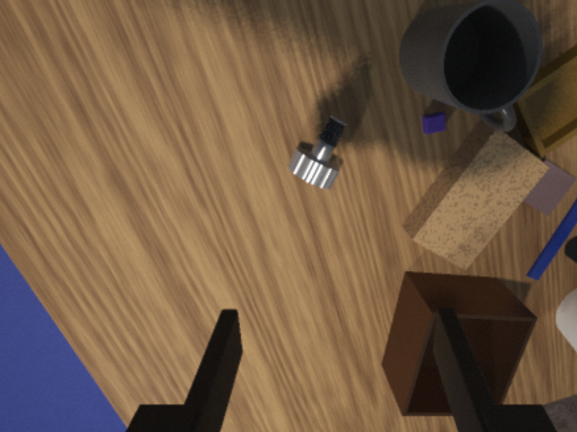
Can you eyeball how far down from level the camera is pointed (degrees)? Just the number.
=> 68
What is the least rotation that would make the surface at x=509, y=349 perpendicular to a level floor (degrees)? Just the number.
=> 0
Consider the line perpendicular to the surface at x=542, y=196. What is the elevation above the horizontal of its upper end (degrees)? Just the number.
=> 90
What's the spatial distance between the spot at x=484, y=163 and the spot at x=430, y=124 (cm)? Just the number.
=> 6.6
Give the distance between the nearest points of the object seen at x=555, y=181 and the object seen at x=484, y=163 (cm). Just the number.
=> 1.4
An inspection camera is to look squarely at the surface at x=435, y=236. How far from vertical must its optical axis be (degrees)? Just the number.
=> 0
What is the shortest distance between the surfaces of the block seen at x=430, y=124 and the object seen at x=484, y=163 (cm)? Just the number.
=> 2.9
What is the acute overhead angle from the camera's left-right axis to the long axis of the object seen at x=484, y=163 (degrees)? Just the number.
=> 58
